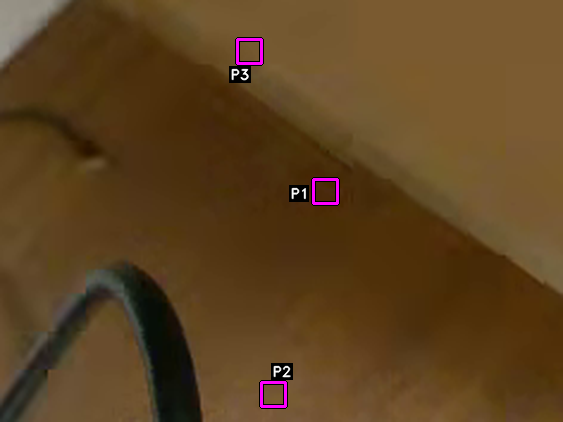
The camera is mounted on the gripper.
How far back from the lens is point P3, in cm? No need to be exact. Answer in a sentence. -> Point P3 lies at roughly 58 centimeters from the camera.
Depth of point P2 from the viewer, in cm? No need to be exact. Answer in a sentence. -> In camera coordinates, point P2 has a depth of 51 centimeters.
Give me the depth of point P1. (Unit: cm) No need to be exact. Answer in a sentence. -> Point P1 sits 57 centimeters from the camera.
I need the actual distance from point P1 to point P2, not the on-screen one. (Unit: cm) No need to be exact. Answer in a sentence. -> Taking depth into account, point P1 and point P2 are 15 centimeters apart.
